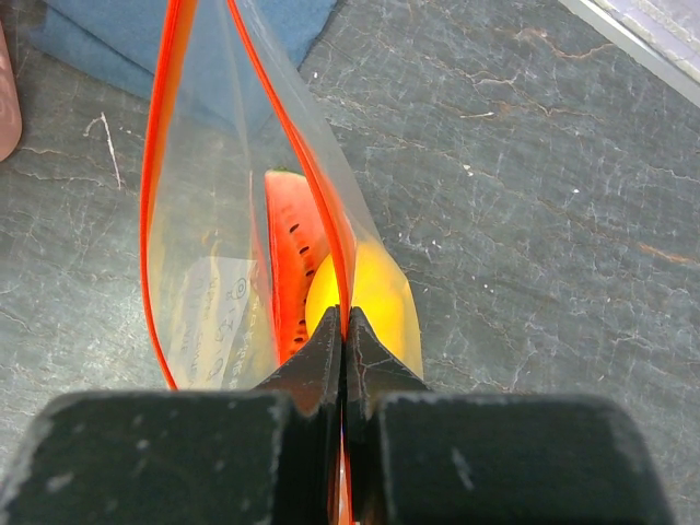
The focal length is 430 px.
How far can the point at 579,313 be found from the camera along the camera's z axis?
1.281 feet

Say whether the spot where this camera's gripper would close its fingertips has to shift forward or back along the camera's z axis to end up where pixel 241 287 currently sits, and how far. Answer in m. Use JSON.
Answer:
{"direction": "forward", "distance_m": 0.189}

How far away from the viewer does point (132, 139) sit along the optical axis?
359 mm

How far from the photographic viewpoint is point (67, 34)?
350 mm

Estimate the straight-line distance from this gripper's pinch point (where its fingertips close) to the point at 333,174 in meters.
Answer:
0.240

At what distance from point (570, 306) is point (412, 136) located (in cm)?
21.3

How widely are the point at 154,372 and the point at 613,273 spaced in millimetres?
416

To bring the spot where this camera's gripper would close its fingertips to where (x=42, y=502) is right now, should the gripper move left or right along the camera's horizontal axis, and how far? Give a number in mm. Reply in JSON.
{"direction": "left", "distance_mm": 20}

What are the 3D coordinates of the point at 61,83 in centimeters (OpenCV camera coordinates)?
(-24.4, -15.2, 35.7)

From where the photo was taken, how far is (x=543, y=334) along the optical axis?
15.10 inches

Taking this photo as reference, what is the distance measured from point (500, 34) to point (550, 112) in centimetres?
9.1

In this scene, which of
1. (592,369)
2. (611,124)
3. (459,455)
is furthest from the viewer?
(611,124)

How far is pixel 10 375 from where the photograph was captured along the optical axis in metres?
0.326

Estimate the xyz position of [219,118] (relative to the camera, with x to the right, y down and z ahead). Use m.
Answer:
(-0.110, -0.122, 0.359)

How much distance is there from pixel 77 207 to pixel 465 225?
33.1 cm

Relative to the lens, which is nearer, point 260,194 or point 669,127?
point 260,194

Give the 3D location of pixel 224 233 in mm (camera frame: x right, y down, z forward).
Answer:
(-103, -25, 352)

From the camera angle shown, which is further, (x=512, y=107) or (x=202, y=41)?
(x=512, y=107)

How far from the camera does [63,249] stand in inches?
13.45

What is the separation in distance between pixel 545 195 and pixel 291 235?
0.261 meters

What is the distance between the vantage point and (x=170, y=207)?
0.352m

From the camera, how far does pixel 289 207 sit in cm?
26.8

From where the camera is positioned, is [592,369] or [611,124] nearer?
[592,369]

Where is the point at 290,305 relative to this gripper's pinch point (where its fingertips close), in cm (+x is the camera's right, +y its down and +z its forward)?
(-3.7, 1.0, 12.8)

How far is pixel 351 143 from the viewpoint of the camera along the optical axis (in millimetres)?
383

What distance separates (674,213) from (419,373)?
0.998 ft

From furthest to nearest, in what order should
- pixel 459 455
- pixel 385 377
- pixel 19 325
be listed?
pixel 19 325
pixel 385 377
pixel 459 455
